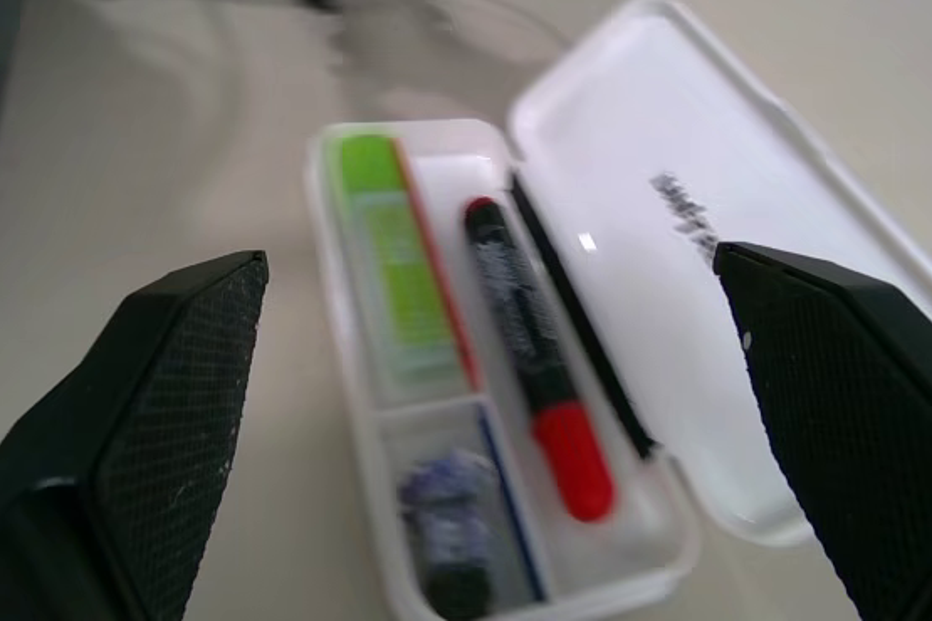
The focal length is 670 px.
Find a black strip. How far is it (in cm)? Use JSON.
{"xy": [593, 348], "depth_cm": 23.6}
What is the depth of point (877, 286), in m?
0.07
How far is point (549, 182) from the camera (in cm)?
28.1
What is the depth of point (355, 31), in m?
0.37
